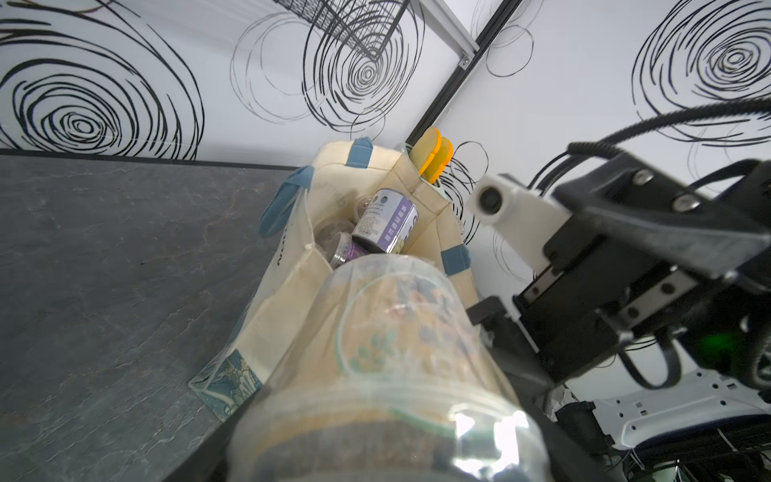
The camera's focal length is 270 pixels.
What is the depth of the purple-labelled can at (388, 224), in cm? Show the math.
Real size ≈ 7.0 cm
Endpoints: (364, 211), (408, 236)
Apparent size = √((408 - 364)² + (236 - 211)²) = 51 px
Depth = focal length · real size / apparent size = 270 · 7.0 / 51 = 37.1 cm
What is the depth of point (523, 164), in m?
0.753
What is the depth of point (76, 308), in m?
0.277
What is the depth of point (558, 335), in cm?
17.7
